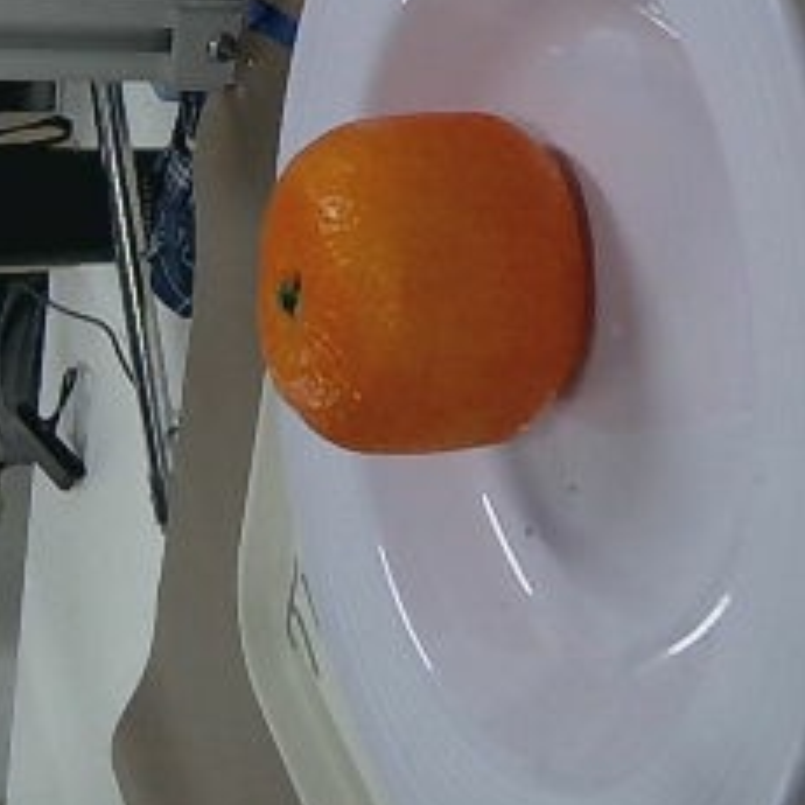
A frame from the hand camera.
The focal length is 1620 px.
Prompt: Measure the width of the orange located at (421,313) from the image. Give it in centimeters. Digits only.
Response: 6.4

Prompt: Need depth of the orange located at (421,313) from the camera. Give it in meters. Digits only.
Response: 0.301

